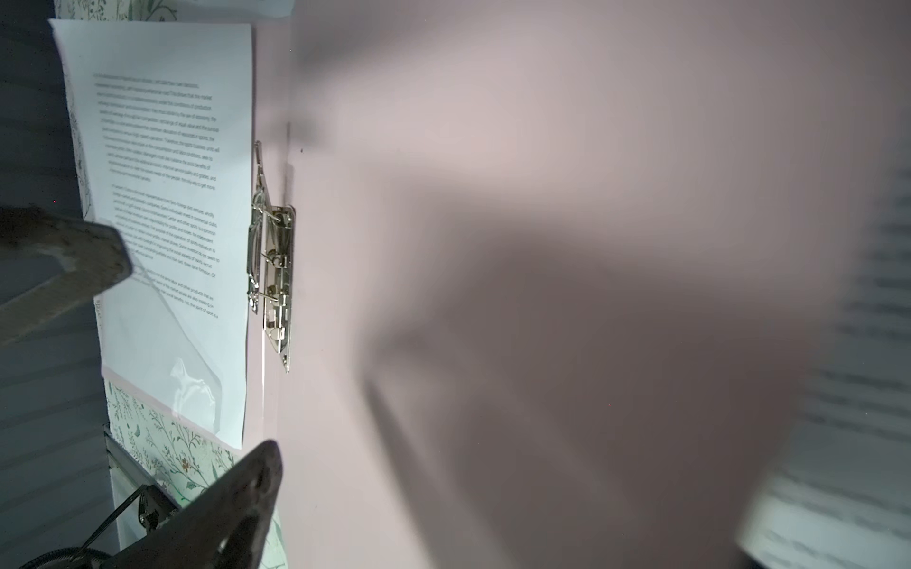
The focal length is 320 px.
Operator: Between the metal clip at 273,287 and the printed page at 156,184, which sits closer to the tool tip?
Robot: the metal clip
